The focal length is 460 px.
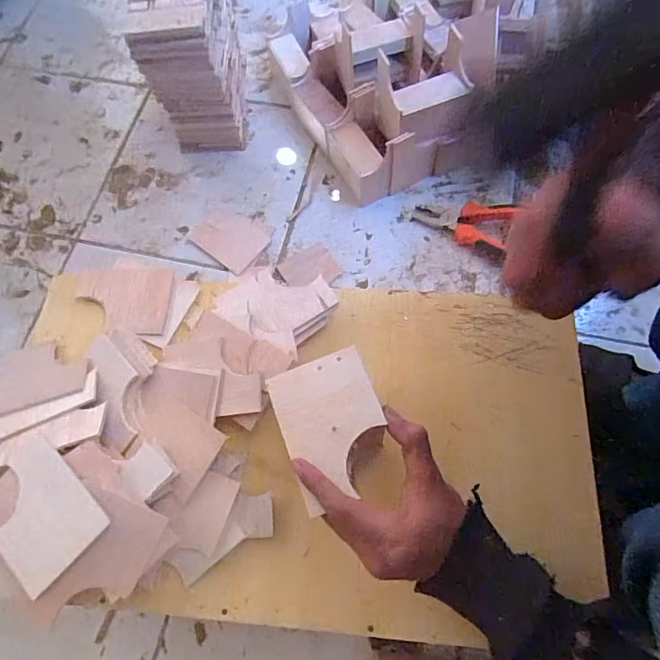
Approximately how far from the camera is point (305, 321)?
434 mm

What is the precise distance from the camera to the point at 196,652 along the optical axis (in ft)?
1.562

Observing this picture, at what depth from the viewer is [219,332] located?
1.397ft

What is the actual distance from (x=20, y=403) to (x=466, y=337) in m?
0.419

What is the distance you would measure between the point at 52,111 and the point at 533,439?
846 millimetres

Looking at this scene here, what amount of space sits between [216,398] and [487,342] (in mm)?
257

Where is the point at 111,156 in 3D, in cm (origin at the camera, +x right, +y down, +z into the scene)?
(-33.9, -26.9, 72.1)

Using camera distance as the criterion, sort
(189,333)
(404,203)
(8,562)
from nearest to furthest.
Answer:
(8,562) < (189,333) < (404,203)

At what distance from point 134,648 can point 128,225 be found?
0.529 metres

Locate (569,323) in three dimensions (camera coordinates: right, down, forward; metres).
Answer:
(0.227, -0.006, 0.441)

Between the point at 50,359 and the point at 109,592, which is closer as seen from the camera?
the point at 109,592

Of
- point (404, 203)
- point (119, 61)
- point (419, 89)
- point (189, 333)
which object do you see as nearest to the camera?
point (189, 333)

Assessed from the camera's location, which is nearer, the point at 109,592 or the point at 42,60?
the point at 109,592

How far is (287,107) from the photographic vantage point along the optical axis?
73.2cm

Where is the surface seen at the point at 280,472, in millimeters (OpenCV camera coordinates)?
(-43, 126, 410)

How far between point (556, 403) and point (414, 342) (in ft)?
0.452

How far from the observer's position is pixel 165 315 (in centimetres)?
46.3

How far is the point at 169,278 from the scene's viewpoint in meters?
0.475

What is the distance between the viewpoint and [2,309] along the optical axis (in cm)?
63.5

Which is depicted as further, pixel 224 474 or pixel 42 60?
pixel 42 60

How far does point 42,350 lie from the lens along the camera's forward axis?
0.458 metres

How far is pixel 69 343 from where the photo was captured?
18.04 inches

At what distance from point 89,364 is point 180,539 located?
18.2 cm
